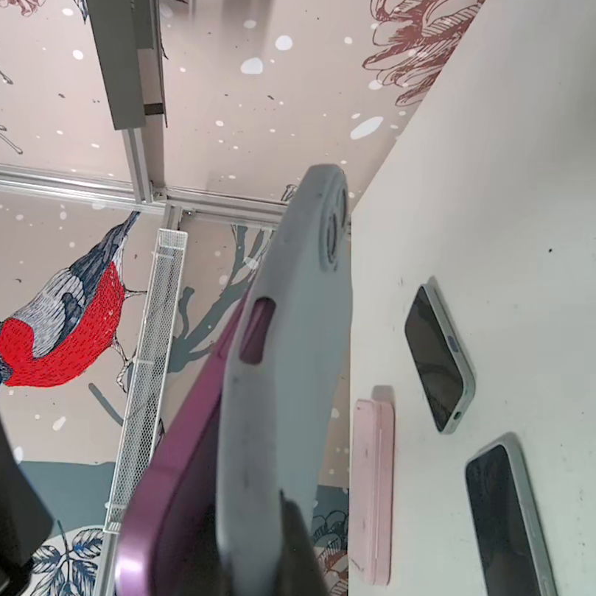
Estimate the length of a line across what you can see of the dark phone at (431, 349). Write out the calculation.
True size ≈ 14.0 cm
Opposite edges: (414, 299), (454, 417)
Size in the image = sqrt((454 - 414)^2 + (417 - 299)^2) = 125 px
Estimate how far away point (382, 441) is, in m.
0.635
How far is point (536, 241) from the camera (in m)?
0.401
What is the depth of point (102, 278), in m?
0.946
